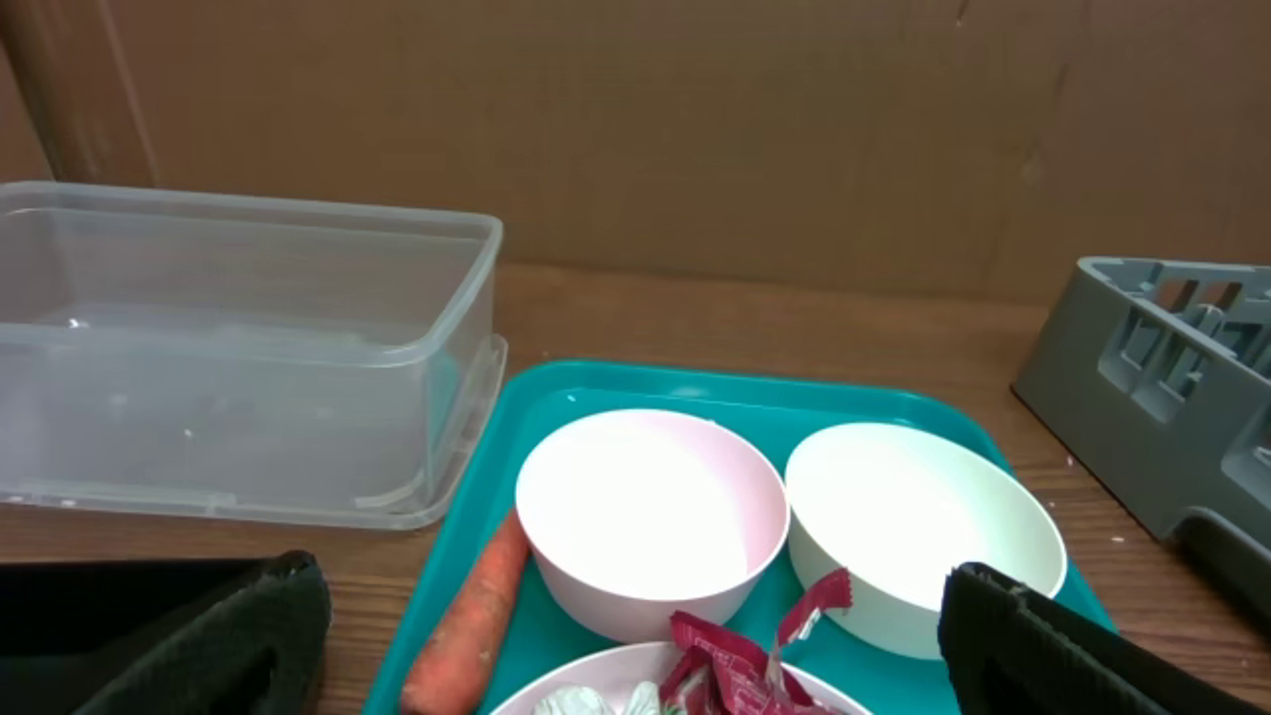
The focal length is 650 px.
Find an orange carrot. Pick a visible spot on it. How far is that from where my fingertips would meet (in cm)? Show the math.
Where the fingertips would meet: at (631, 587), depth ≈ 9.5 cm
Orange carrot: at (447, 682), depth ≈ 22.2 cm
Forward = object depth - fingertip depth = 22.2 - 9.5 = 12.7 cm
Right of the fingertips ≈ -6.5 cm
Down from the fingertips ≈ 7.8 cm
Straight-line distance = sqrt(forward^2 + right^2 + down^2) = sqrt(12.7^2 + (-6.5)^2 + 7.8^2) = 16.3 cm
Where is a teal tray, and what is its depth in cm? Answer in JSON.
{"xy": [775, 410], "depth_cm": 42.7}
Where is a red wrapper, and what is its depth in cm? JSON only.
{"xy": [729, 678], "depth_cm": 21.8}
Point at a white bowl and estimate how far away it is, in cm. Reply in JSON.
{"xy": [906, 507], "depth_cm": 33.1}
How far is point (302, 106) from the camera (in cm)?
54.8
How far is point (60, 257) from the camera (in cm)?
41.4
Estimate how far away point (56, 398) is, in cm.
27.6
